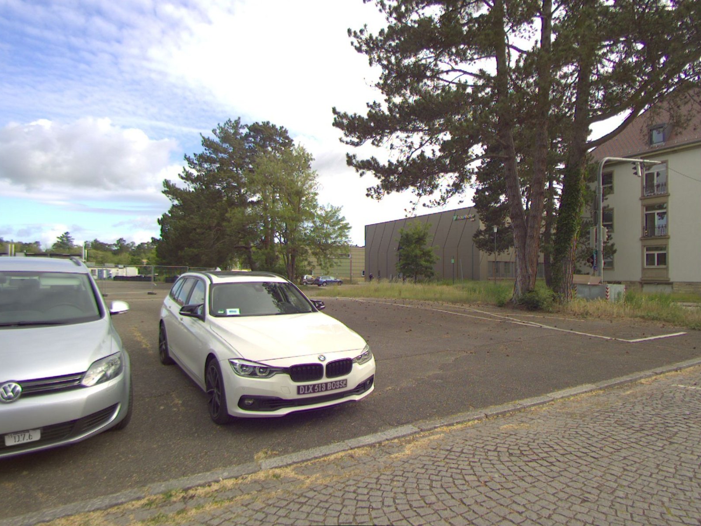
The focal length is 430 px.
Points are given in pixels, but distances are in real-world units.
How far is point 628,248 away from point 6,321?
45.7 m

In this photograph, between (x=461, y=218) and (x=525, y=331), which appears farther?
(x=461, y=218)

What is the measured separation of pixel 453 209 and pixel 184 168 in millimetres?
34283

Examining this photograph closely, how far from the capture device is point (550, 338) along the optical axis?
30.8 ft

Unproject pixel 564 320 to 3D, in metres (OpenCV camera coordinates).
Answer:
(6.13, 1.57, 12.26)

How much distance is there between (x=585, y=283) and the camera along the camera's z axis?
18395 millimetres

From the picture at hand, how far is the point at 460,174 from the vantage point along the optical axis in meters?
14.2

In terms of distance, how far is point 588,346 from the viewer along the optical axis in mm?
8633

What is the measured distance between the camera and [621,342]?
9.10 metres

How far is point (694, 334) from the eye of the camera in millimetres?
10167

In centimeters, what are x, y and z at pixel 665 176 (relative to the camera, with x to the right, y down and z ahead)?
(2713, -714, 3686)

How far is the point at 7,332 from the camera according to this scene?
11.7 feet

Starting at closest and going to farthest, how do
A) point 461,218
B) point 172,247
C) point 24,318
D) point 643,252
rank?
point 24,318 < point 643,252 < point 172,247 < point 461,218

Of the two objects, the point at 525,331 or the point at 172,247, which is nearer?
the point at 525,331

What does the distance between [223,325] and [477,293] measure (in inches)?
623

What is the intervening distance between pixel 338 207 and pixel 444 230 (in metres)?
22.6

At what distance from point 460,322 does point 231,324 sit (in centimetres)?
803

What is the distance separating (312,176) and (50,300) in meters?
39.6

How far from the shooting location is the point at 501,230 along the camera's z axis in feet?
140

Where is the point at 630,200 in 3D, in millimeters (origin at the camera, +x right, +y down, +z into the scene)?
(25713, -5539, 39342)

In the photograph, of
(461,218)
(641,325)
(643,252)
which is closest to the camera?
(641,325)

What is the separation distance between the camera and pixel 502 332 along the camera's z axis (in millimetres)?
10079

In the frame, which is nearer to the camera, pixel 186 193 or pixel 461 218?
pixel 186 193
